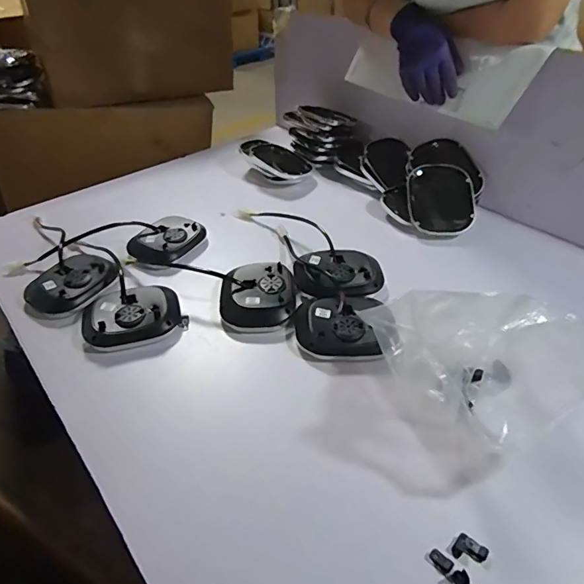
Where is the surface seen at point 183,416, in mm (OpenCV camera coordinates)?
(-135, 153, 544)

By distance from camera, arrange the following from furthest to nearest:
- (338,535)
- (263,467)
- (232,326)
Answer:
1. (232,326)
2. (263,467)
3. (338,535)

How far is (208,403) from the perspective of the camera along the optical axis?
560 millimetres

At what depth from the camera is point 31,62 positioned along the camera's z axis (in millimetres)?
1023

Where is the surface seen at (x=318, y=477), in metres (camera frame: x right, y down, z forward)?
(0.028, 0.203, 0.496)

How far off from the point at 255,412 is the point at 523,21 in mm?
721

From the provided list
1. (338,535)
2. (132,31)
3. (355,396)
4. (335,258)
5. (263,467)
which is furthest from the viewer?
(132,31)

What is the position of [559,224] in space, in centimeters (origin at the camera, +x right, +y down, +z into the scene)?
(46.2, -11.8, 80.5)

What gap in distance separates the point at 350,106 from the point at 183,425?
0.951m

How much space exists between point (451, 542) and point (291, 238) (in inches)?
20.77

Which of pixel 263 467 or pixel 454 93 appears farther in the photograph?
pixel 454 93

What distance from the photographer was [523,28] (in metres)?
0.722

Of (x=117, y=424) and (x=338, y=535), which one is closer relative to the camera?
(x=338, y=535)

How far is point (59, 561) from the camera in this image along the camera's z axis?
774 millimetres

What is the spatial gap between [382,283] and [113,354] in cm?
41.1

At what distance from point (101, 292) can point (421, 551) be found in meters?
0.538

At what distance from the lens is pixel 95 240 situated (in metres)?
0.755

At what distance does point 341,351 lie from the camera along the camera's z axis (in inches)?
23.52

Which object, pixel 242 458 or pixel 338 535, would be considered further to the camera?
pixel 242 458

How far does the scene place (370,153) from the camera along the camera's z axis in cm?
94.0

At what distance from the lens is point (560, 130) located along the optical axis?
0.760 meters

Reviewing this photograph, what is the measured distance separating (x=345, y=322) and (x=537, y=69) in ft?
1.601

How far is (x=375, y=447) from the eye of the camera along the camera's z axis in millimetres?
516
